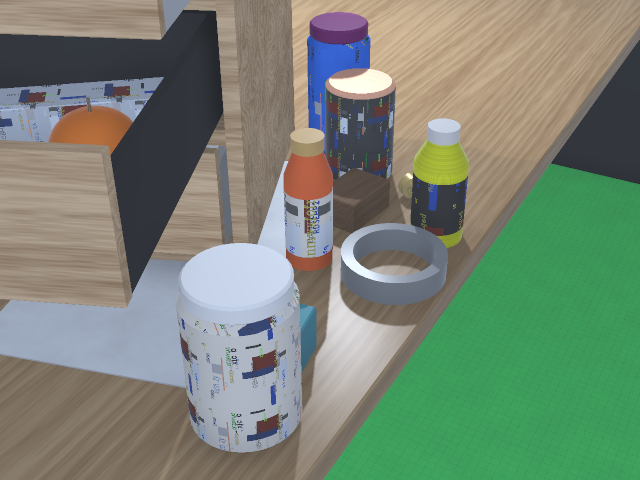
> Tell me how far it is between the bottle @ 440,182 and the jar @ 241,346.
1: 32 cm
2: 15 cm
1: 32 cm
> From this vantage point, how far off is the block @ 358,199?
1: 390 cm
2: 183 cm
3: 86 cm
3: 86 cm
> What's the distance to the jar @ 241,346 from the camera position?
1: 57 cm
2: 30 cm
1: 57 cm
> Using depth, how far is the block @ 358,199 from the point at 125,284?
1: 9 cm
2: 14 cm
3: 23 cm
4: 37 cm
4: 37 cm
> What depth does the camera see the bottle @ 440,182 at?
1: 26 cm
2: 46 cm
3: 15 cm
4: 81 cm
4: 81 cm
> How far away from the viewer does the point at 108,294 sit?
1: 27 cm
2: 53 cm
2: 53 cm
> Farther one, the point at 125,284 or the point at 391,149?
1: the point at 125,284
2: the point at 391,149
2: the point at 391,149
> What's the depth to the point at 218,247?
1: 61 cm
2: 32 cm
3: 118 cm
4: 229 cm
1: 61 cm
